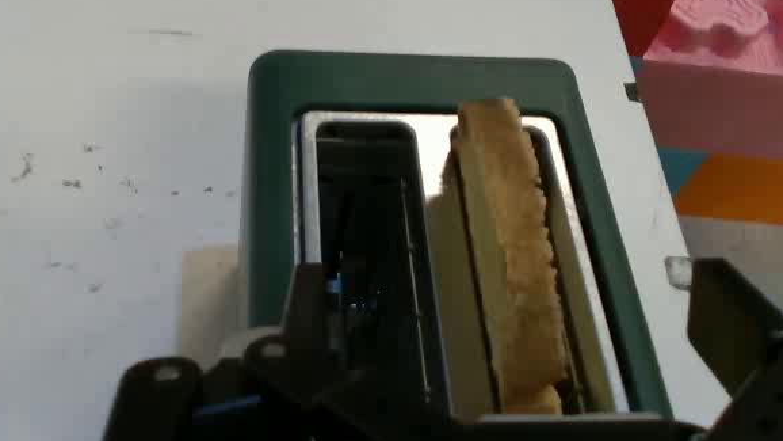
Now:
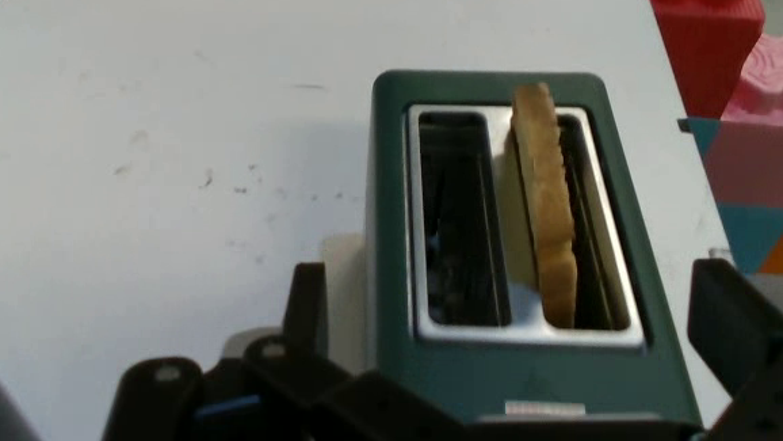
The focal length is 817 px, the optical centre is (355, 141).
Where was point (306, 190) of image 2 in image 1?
[164, 182]
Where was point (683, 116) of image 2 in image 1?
[631, 79]
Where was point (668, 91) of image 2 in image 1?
[614, 47]
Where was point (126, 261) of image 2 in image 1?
out of view
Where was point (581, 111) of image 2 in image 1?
[548, 123]
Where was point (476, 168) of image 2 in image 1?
[398, 200]
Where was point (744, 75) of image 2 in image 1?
[673, 9]
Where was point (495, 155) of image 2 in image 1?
[429, 193]
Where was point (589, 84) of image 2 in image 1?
[558, 79]
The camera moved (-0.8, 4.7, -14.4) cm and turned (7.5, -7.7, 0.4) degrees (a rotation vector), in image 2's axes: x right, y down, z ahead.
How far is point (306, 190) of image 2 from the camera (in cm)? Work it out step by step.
Match in image 1: (164, 182)
Lens distortion: small
Corrected for the turn = (164, 182) rotated by (-7.5, 7.7, -0.4) degrees = (276, 290)
Shift in y = 290 - 190 = 100 px
Pixels from centre = 290 - 141 = 149 px
Depth = (focal length × move down - pixels from centre × move ahead) / shift = (817 × 4.7 - 149 × (-14.4)) / 100 = (3839.9 - (-2145.6)) / 100 = 5985.5 / 100 = 59.9 cm
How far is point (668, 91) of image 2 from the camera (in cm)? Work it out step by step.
Match in image 1: (614, 47)
Lens distortion: small
Corrected for the turn = (614, 47) rotated by (-7.5, 7.7, -0.4) degrees = (739, 150)
Shift in x = 739 - 668 = 71 px
Pixels from centre = 739 - 355 = 384 px
Depth = (focal length × move right - pixels from centre × move ahead) / shift = (817 × (-0.8) - 384 × (-14.4)) / 71 = (-653.6 - (-5529.6)) / 71 = 4876 / 71 = 68.7 cm
